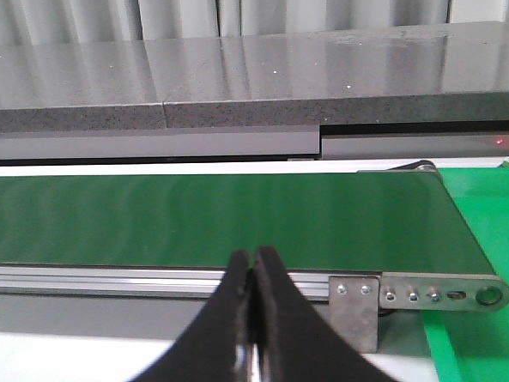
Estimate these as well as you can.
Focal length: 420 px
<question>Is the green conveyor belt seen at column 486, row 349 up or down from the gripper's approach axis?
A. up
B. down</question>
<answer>B</answer>
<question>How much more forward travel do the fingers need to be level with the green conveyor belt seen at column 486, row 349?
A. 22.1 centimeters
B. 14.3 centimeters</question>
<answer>B</answer>
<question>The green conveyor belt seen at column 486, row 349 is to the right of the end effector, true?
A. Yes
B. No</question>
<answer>A</answer>
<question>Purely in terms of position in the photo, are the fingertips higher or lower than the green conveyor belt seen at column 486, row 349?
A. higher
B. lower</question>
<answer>A</answer>
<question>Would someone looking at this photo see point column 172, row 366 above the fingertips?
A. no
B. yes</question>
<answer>A</answer>
